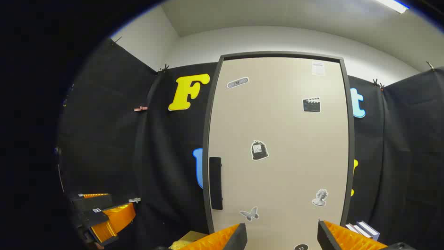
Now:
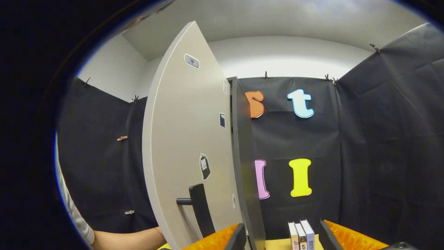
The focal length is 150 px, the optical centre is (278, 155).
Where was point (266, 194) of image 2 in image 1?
hidden
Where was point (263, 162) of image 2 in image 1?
hidden
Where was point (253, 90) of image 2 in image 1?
hidden
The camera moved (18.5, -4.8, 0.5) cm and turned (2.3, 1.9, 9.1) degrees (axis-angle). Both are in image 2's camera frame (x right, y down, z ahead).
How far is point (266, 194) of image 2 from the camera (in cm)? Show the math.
Same point in image 1: hidden, so can't triangulate
Depth by eye: about 104.3 cm
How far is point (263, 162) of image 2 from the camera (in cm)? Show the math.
Same point in image 1: hidden, so can't triangulate
Depth by eye: about 105.3 cm
